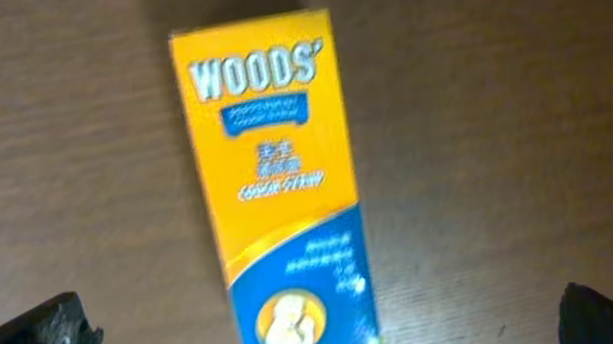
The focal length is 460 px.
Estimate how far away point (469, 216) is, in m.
0.23
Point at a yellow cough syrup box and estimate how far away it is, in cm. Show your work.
Location: (254, 66)
Edges: (211, 214), (355, 185)
Apparent span = sqrt((355 - 211)**2 + (214 - 185)**2) = 147 px
True span ~ 5.5 cm
Distance = focal length * true span / apparent span = 460 * 5.5 / 147 = 17.2 cm
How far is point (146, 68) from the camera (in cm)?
19.7
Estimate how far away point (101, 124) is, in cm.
19.9
